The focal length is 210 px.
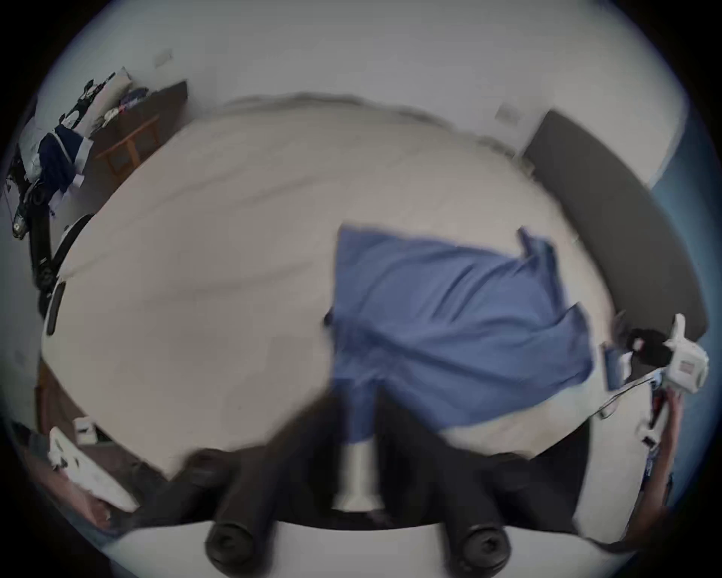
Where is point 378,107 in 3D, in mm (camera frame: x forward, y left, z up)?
(895, -94, 1004)

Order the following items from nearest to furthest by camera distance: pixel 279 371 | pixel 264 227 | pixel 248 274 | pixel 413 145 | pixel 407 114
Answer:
pixel 279 371 < pixel 248 274 < pixel 264 227 < pixel 413 145 < pixel 407 114

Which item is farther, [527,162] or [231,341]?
[527,162]

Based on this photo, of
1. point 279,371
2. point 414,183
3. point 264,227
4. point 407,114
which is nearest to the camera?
point 279,371

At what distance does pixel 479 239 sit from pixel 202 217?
0.599 meters

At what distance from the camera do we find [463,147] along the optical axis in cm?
79.8

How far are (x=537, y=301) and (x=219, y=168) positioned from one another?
855 millimetres

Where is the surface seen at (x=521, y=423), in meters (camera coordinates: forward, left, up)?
(0.247, -0.269, -0.225)

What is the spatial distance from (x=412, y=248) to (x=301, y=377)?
11.06 inches

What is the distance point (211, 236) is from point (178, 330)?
179 millimetres

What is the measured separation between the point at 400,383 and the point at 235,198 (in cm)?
45.6

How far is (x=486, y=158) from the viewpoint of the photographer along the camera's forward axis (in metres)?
0.806

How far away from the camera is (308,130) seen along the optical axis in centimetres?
58.9

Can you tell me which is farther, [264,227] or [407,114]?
[407,114]

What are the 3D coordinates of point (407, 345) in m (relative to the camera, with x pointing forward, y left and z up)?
(0.282, -0.062, -0.076)

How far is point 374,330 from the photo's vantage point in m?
0.287

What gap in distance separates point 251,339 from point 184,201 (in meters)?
0.386

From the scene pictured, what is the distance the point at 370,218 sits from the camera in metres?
0.399

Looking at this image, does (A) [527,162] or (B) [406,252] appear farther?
(A) [527,162]

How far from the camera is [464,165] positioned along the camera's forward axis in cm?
66.2

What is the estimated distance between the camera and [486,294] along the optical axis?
35.7 centimetres

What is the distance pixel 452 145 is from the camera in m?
0.761

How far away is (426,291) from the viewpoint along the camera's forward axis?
33.3cm
